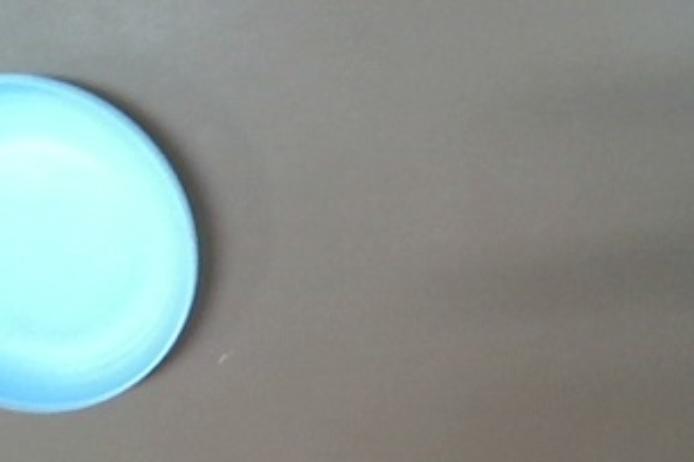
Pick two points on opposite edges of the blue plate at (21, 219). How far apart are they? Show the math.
True span ≈ 20.0 cm
Edges: (25, 76), (25, 410)
Span in pixels = 410 - 76 = 334 px
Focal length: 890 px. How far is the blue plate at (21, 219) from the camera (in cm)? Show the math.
Distance = focal length * true span / span in pixels = 890 * 20.0 / 334 = 53.3 cm
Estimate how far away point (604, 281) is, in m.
0.542
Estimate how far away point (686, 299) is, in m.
0.546
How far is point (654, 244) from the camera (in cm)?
53.5
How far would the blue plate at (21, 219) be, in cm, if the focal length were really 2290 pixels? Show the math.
Distance = focal length * true span / span in pixels = 2290 * 20.0 / 334 = 137.1 cm
